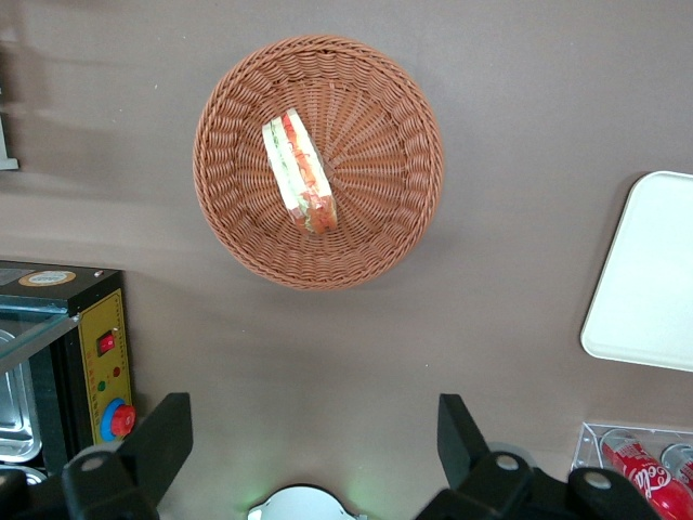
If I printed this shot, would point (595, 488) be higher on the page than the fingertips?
No.
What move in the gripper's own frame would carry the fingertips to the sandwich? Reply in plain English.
Looks like 1.5 inches to the left, 4.0 inches up and 11.9 inches forward.
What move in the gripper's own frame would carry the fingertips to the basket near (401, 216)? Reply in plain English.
Looks like 3.2 inches to the right, 2.1 inches up and 15.2 inches forward.
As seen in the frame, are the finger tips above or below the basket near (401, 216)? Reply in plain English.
In the frame, the finger tips are below the basket near (401, 216).
